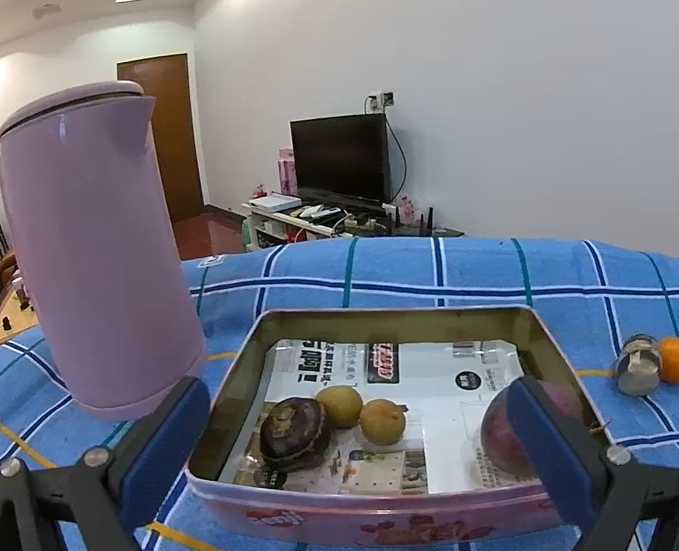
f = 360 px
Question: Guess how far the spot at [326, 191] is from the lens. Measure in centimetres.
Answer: That's 206.5 centimetres.

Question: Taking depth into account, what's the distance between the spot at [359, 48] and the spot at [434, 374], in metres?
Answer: Looks like 1.930 metres.

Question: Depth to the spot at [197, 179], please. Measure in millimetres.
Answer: Its depth is about 4103 millimetres.

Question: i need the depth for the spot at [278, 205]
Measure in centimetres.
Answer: I'd estimate 217.5 centimetres.

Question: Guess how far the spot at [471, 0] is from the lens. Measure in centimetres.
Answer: Depth: 110.0 centimetres.

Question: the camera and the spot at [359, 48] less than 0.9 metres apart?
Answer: no

